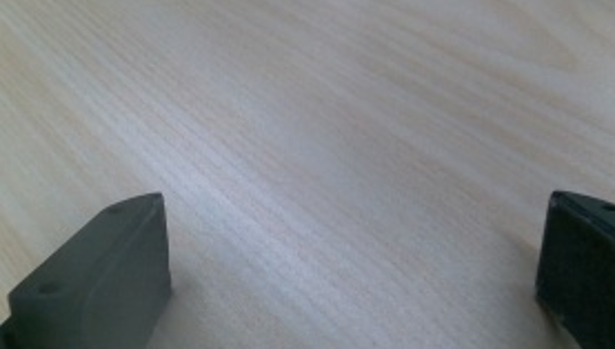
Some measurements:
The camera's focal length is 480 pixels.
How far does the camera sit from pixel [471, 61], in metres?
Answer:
~0.14 metres
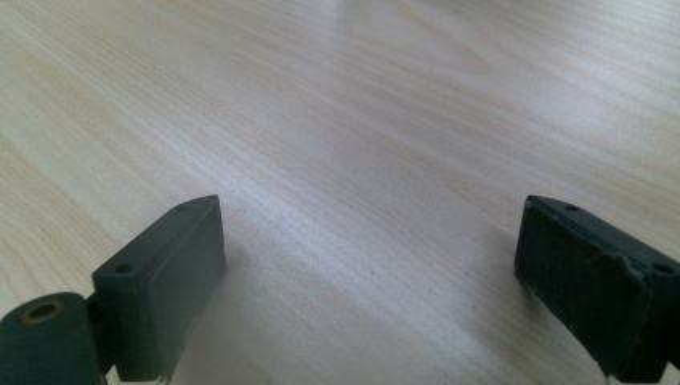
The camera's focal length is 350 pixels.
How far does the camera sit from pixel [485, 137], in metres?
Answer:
~0.12 metres
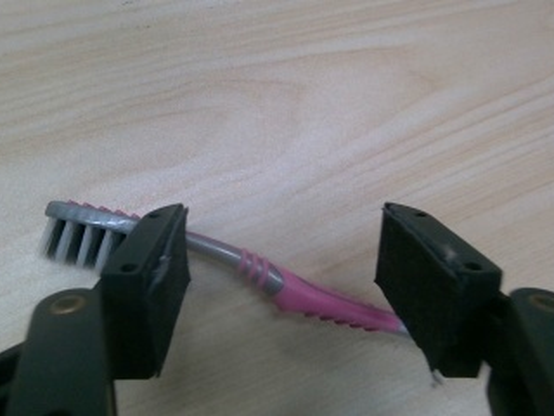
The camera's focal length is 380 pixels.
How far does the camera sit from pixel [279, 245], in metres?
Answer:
~0.12 metres
